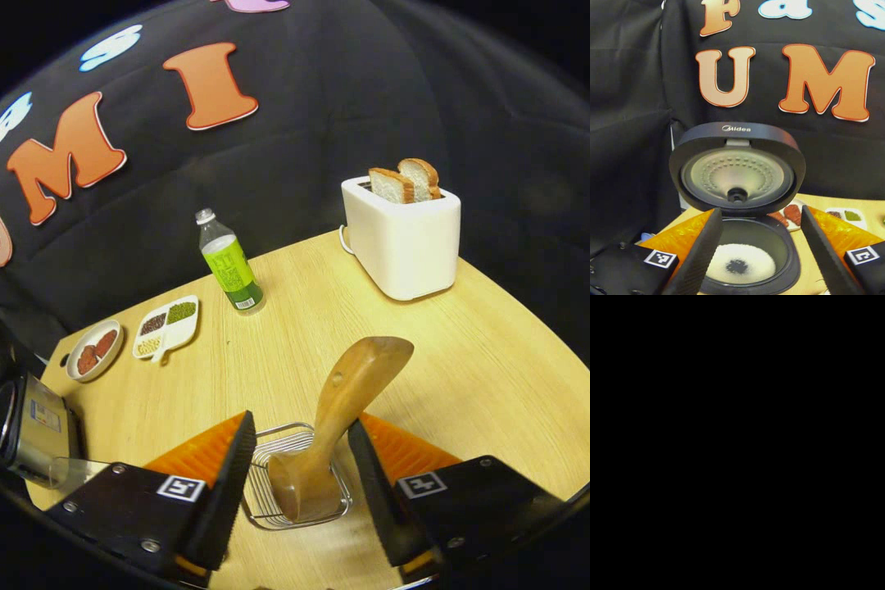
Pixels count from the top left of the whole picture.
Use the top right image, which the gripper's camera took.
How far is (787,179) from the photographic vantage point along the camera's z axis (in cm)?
30.0

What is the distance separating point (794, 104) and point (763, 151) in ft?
1.520

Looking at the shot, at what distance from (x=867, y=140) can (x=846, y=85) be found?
24.7cm

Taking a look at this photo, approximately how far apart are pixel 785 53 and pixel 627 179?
965mm

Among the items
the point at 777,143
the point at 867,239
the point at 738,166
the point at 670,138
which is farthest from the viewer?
the point at 670,138

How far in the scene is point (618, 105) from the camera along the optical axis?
66.4cm

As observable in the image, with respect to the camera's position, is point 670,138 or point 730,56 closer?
point 730,56

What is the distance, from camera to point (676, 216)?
1.182 meters

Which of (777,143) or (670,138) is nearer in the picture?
(777,143)

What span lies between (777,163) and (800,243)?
0.348m

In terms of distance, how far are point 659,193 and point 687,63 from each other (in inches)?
35.19

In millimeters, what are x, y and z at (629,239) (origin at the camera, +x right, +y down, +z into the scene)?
(-624, 595, 736)

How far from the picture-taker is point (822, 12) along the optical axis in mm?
436

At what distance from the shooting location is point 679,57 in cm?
84.3

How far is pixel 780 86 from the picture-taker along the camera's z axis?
0.636 metres

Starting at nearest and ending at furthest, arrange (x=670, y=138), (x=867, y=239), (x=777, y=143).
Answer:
(x=867, y=239) < (x=777, y=143) < (x=670, y=138)

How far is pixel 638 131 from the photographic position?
79.1cm

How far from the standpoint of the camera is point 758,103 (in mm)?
707

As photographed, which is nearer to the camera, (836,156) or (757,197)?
(757,197)

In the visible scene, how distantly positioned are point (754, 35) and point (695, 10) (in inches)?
17.76

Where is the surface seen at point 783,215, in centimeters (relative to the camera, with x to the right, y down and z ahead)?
(15.1, 26.8, 55.3)

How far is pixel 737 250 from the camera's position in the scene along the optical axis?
0.380m

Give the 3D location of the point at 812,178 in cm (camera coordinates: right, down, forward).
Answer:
(31.1, 15.3, 69.5)
